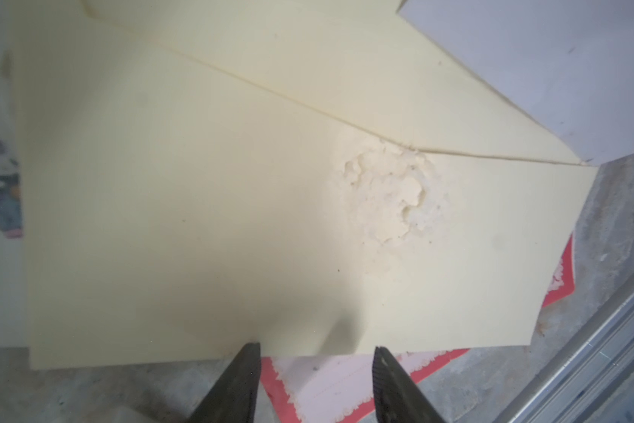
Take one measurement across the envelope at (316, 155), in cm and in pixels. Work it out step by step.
Actual size: about 19.2 cm
Edge pixels: (22, 168), (564, 145)
Size in the image = sqrt((564 - 22)^2 + (168 - 145)^2) = 542 px
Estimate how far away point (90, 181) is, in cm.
7.1
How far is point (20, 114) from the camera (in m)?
0.064
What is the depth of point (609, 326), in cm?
16.2
